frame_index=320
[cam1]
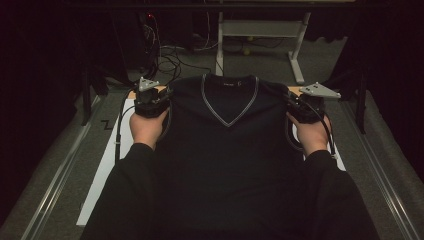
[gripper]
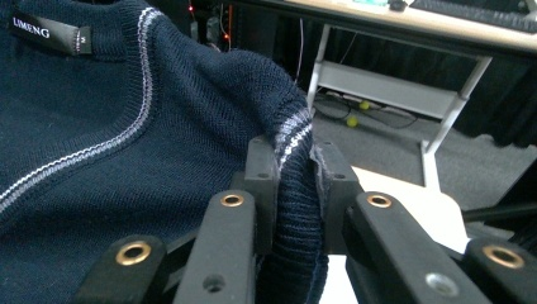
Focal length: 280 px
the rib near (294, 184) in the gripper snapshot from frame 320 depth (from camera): 3.6 inches
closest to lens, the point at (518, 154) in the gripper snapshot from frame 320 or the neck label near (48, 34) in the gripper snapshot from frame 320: the neck label near (48, 34) in the gripper snapshot from frame 320
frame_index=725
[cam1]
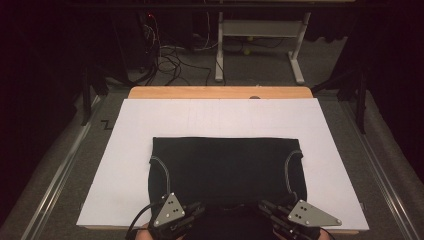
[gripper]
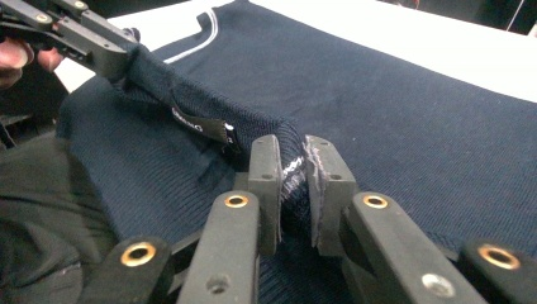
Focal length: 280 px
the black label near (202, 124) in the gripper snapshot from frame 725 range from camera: 6.7 inches
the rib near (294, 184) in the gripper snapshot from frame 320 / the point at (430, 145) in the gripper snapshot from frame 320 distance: 67.4 inches
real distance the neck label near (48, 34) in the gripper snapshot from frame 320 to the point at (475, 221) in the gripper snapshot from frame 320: 52.4 inches
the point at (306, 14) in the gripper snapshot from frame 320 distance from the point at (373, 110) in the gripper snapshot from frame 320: 48.2 inches
